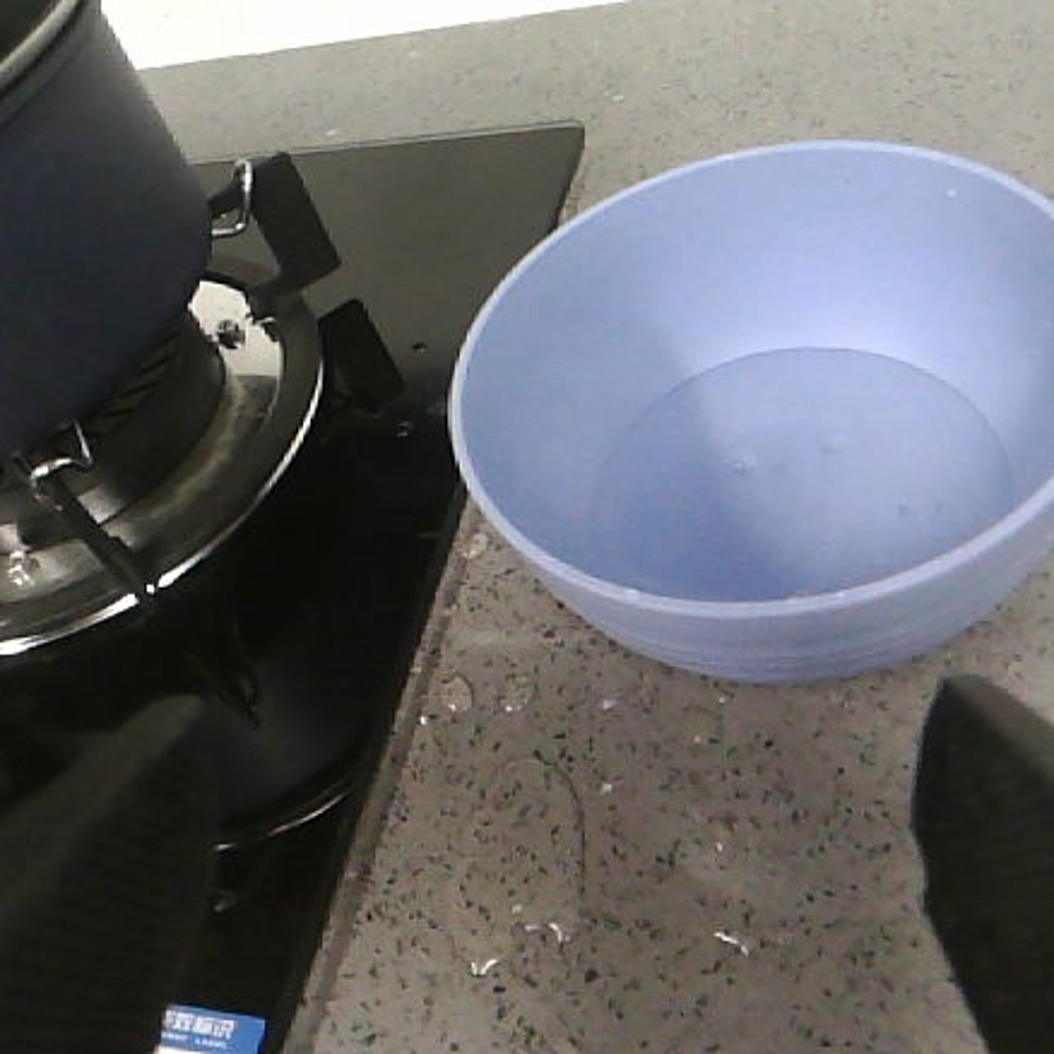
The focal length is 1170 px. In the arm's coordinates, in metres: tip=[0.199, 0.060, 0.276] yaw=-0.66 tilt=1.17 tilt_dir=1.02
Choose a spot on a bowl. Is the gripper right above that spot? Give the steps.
Bowl: at (795, 415)
Going straight down, the gripper lands: below the image
Offset right in the image ≈ 0.030 m
Offset up in the image ≈ 0.177 m
Image right, in the arm's axes = (cos(yaw), sin(yaw)) = (cos(-0.66), sin(-0.66)) = (0.790, -0.613)
Image up, in the arm's axes = (-sin(yaw), cos(yaw)) = (0.613, 0.790)
Move = offset right × image right + offset up × image up = 0.030 × (0.790, -0.613) + 0.177 × (0.613, 0.790) = (0.132, 0.121) m
New position = tip + move = (0.199, 0.060) + (0.132, 0.121) = (0.331, 0.181) m
Length of the move = √(0.132² + 0.121²) = 0.179 m
Lined up (within 0.02 m)? 0.179 ≥ 0.02, so no
